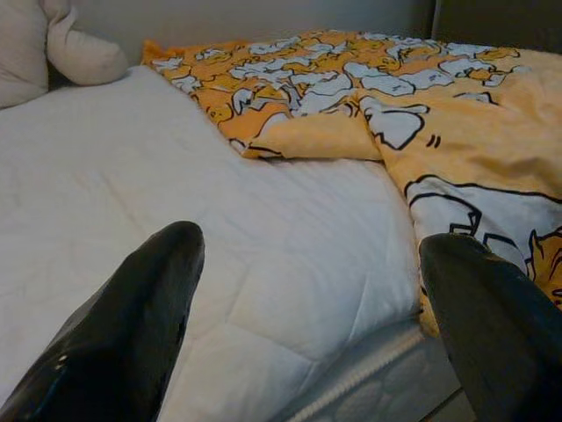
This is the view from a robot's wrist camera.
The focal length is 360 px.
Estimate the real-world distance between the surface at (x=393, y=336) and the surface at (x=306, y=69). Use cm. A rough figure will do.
79 centimetres

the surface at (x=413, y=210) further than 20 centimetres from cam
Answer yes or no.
yes

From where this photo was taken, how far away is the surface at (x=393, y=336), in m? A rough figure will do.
0.40 metres

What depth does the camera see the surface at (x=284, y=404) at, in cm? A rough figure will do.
34 centimetres

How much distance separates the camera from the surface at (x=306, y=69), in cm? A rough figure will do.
98 centimetres

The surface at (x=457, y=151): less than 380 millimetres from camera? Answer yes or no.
no

